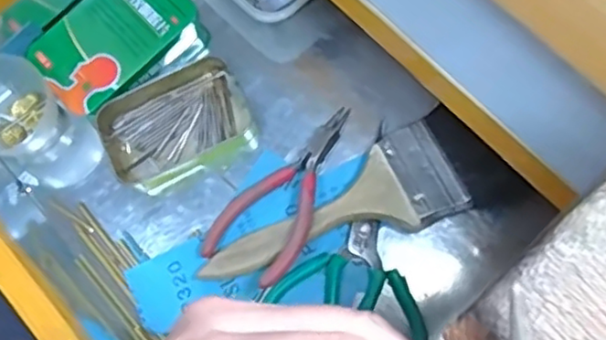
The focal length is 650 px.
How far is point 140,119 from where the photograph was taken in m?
0.43

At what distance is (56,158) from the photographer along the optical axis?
44.6 cm

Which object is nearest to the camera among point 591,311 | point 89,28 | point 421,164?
point 591,311

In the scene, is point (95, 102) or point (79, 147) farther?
point (79, 147)

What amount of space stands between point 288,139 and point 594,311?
0.28 meters

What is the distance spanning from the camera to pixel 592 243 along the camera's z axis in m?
0.17

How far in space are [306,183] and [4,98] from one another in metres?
0.22

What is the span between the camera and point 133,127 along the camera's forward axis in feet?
1.41

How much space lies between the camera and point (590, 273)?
16.4 cm

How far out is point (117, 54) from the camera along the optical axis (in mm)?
420

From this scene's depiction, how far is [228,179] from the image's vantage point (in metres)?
0.42

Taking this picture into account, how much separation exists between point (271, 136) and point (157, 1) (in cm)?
11.8

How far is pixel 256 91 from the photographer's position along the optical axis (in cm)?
43.4

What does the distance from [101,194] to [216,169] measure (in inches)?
3.06

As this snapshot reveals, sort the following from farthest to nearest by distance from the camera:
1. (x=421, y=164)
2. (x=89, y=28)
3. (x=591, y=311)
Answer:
(x=89, y=28) → (x=421, y=164) → (x=591, y=311)

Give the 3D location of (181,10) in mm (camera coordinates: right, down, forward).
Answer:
(-81, -105, 423)

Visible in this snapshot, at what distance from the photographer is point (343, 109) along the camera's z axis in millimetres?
425

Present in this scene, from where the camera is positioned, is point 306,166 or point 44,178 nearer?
point 306,166

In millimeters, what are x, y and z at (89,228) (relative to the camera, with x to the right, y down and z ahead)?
(-139, 38, 419)

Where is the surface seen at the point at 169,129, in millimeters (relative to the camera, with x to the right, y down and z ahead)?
(-89, -27, 430)

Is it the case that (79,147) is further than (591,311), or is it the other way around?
(79,147)

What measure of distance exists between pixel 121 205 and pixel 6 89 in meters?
0.12

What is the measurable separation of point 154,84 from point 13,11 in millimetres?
107
